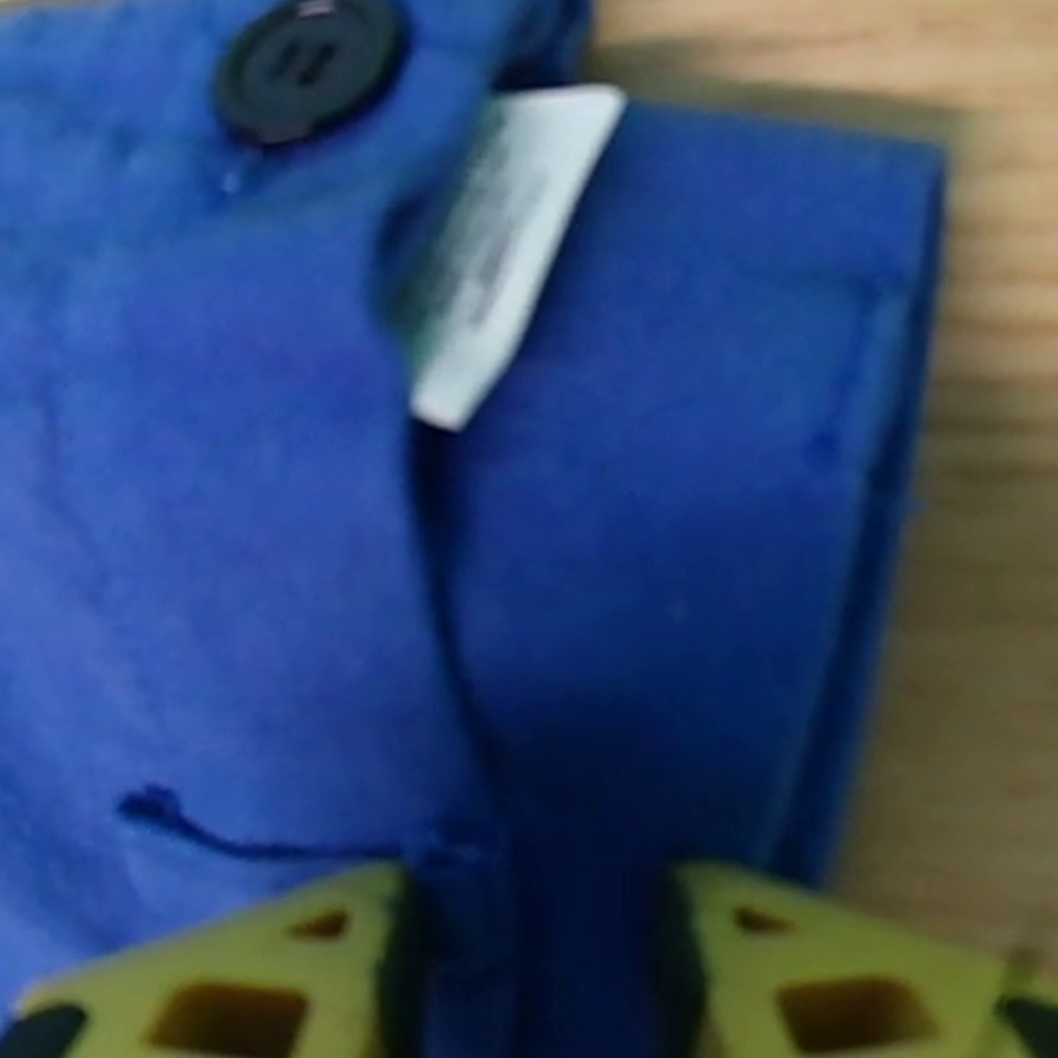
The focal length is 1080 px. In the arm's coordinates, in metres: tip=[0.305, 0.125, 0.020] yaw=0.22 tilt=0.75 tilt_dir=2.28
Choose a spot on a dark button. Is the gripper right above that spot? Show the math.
Dark button: pixel (307, 65)
Going straight down, the gripper lands at: (570, 908)
Offset right in the image ≈ -0.022 m
Offset up in the image ≈ 0.081 m
Image right, in the arm's axes = (cos(yaw), sin(yaw)) = (cos(0.22), sin(0.22)) = (0.976, 0.218)
Image up, in the arm's axes = (-sin(yaw), cos(yaw)) = (-0.218, 0.976)
Move = offset right * image right + offset up * image up = -0.022 * (0.976, 0.218) + 0.081 * (-0.218, 0.976) = (-0.039, 0.074) m
Target = tip + move = (0.305, 0.125) + (-0.039, 0.074) = (0.266, 0.199) m
Length of the move = sqrt((-0.039)^2 + 0.074^2) = 0.084 m
Lined up (within 0.02 m)? 0.084 >= 0.02, so no
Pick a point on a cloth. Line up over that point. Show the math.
Cloth: pixel (8, 465)
Going straight down, the gripper lands at: (570, 908)
Offset right in the image ≈ -0.065 m
Offset up in the image ≈ 0.042 m
Image right, in the arm's axes = (cos(yaw), sin(yaw)) = (cos(0.22), sin(0.22)) = (0.976, 0.218)
Image up, in the arm's axes = (-sin(yaw), cos(yaw)) = (-0.218, 0.976)
Move = offset right * image right + offset up * image up = -0.065 * (0.976, 0.218) + 0.042 * (-0.218, 0.976) = (-0.073, 0.027) m
Target = tip + move = (0.305, 0.125) + (-0.073, 0.027) = (0.232, 0.152) m
Length of the move = sqrt((-0.073)^2 + 0.027^2) = 0.078 m
Lined up already (within 0.02 m)? 0.078 >= 0.02, so no
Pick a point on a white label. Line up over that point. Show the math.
White label: pixel (508, 246)
Going straight down, the gripper lands at: (570, 908)
Offset right in the image ≈ -0.002 m
Offset up in the image ≈ 0.060 m
Image right, in the arm's axes = (cos(yaw), sin(yaw)) = (cos(0.22), sin(0.22)) = (0.976, 0.218)
Image up, in the arm's axes = (-sin(yaw), cos(yaw)) = (-0.218, 0.976)
Move = offset right * image right + offset up * image up = -0.002 * (0.976, 0.218) + 0.060 * (-0.218, 0.976) = (-0.015, 0.058) m
Target = tip + move = (0.305, 0.125) + (-0.015, 0.058) = (0.290, 0.183) m
Length of the move = sqrt((-0.015)^2 + 0.058^2) = 0.060 m
Lined up already (within 0.02 m)? 0.060 >= 0.02, so no
